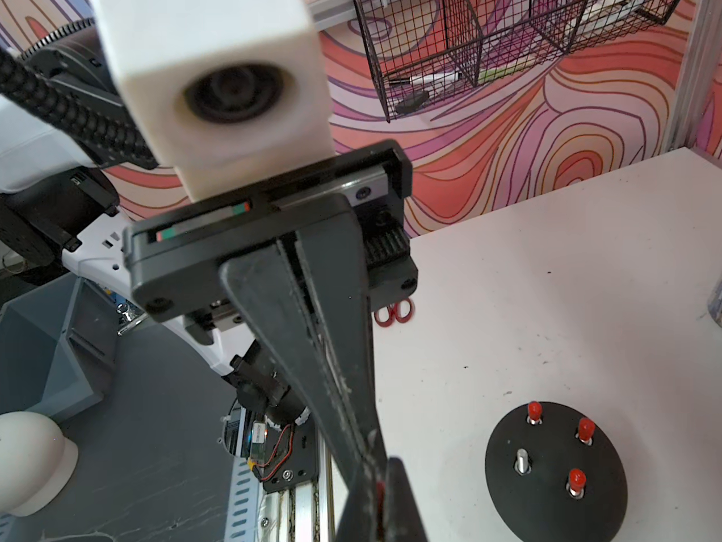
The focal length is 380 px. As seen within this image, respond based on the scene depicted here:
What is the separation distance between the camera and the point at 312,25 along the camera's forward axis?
0.066 metres

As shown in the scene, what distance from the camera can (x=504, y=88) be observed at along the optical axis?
0.614 meters

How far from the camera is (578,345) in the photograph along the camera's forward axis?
0.486 meters

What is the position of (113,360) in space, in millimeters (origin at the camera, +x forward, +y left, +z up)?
(720, 442, -149)

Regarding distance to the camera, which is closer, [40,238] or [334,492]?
[40,238]

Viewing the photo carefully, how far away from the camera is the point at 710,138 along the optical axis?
641 mm

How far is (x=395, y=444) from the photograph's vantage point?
0.478m

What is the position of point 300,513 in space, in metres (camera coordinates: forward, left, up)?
(0.460, 0.069, -0.265)

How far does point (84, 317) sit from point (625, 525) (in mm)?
819

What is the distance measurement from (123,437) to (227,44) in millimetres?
701

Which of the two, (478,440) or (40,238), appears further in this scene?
(478,440)

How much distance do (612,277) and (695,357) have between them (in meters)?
0.139

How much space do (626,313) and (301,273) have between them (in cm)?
52.7

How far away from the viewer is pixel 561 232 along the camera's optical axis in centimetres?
62.1

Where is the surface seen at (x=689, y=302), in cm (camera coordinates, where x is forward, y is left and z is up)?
(47.5, -43.3, -3.8)

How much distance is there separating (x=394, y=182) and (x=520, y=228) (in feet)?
1.857

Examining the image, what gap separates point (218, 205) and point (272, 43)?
8.2 centimetres

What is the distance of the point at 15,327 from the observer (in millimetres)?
733

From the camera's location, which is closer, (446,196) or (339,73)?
(339,73)

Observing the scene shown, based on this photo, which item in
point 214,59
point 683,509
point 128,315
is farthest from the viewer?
point 128,315

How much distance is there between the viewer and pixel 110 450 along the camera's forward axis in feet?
1.988

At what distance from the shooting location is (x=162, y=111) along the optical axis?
0.070 metres

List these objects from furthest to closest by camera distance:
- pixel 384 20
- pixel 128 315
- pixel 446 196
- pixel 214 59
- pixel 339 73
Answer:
pixel 128 315 → pixel 446 196 → pixel 339 73 → pixel 384 20 → pixel 214 59
